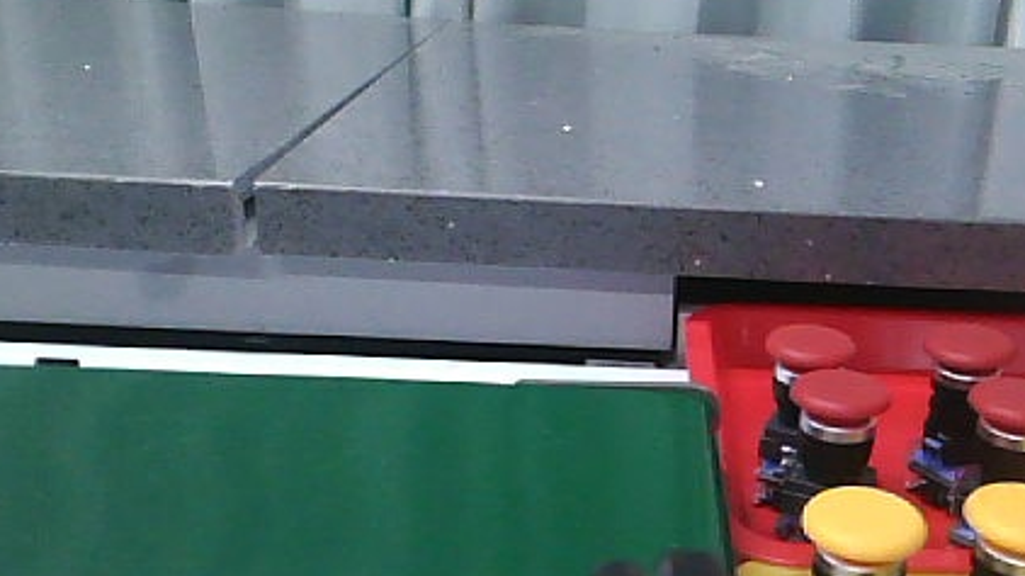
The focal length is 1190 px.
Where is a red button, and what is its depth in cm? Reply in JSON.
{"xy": [834, 394], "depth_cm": 44.9}
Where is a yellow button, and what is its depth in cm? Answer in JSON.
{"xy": [861, 523], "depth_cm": 36.7}
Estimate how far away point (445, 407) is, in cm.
44.5
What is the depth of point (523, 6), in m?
1.211
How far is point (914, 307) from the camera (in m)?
0.649
